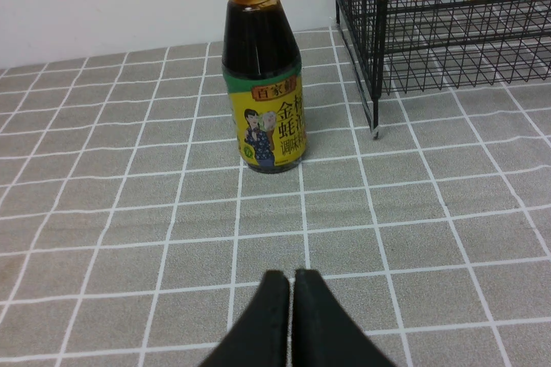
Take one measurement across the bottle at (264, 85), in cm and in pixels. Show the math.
True span ≈ 5.3 cm
Edge pixels: (227, 88), (301, 83)
Span in pixels = √((301 − 227)² + (88 − 83)²) = 74 px
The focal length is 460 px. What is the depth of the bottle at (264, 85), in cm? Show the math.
Depth = focal length × true span / span in pixels = 460 × 5.3 / 74 = 32.9 cm
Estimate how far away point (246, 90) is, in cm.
31.9
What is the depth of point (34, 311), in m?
0.287
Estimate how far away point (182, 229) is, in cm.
33.0
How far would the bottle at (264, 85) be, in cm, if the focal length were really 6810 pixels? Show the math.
Depth = focal length × true span / span in pixels = 6810 × 5.3 / 74 = 487.7 cm
